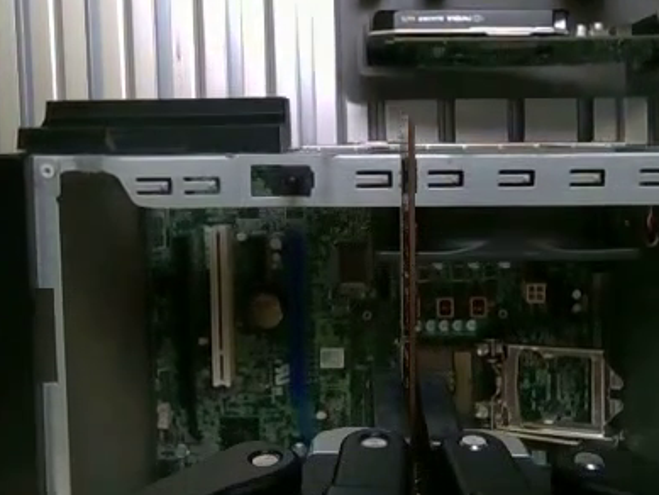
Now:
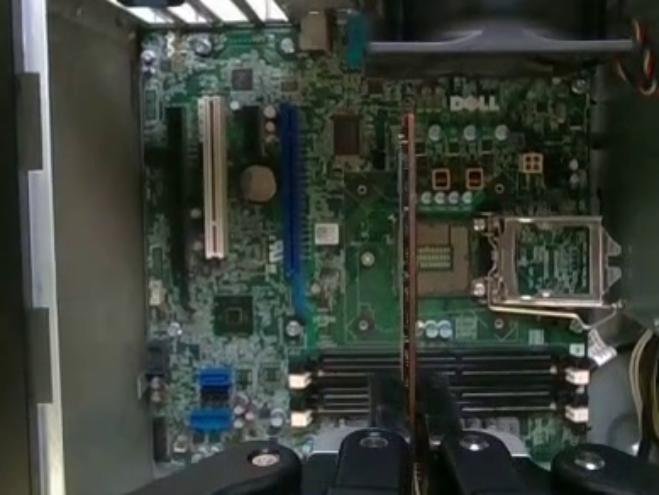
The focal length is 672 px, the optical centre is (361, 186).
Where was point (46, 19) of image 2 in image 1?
[60, 234]
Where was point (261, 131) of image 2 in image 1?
[267, 260]
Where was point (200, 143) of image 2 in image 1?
[207, 269]
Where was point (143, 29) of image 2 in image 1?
hidden
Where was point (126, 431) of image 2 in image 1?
out of view
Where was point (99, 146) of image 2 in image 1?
[107, 291]
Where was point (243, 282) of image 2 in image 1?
[249, 404]
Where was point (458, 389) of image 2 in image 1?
out of view
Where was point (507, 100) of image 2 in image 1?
hidden
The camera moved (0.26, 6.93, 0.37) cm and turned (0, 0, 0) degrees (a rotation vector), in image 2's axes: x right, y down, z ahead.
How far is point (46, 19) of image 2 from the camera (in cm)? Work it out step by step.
Match in image 1: (60, 234)
Lens distortion: small
With the camera's turn undone = (60, 234) rotated by (0, 0, 0) degrees = (60, 234)
Shift in y = 234 − 19 = 215 px
Pixels from centre = 234 − 186 = 48 px
Depth = (focal length × move down − pixels from centre × move ahead) ÷ shift = (672 × 6.93 − 48 × 0.37) ÷ 215 = (4656.96 − 17.76) ÷ 215 = 4639.2 ÷ 215 = 21.6 cm
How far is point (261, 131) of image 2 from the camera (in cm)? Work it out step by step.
Match in image 1: (267, 260)
Lens distortion: small
With the camera's turn undone = (267, 260) rotated by (0, 0, 0) degrees = (267, 260)
Shift in y = 260 − 131 = 129 px
Pixels from centre = 260 − 186 = 74 px
Depth = (focal length × move down − pixels from centre × move ahead) ÷ shift = (672 × 6.93 − 74 × 0.37) ÷ 129 = (4656.96 − 27.38) ÷ 129 = 4629.58 ÷ 129 = 35.9 cm
